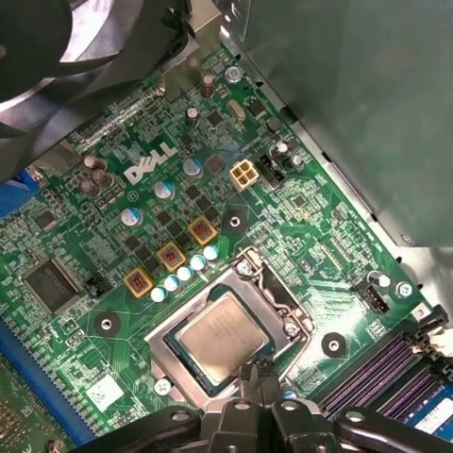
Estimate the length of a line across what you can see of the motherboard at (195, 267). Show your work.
Physical size ≈ 16.4 cm
Edge pixels: (31, 399), (321, 167)
Size in pixels = √((321 - 31)² + (399 - 167)²) = 371 px
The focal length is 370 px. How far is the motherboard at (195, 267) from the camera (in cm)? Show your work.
Distance from the camera = focal length × physical size / size in pixels = 370 × 16.4 / 371 = 16.4 cm
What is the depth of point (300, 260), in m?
0.179
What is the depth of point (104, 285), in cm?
17.1
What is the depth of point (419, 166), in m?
0.133
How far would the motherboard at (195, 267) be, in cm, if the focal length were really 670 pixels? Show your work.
Distance from the camera = focal length × physical size / size in pixels = 670 × 16.4 / 371 = 29.6 cm
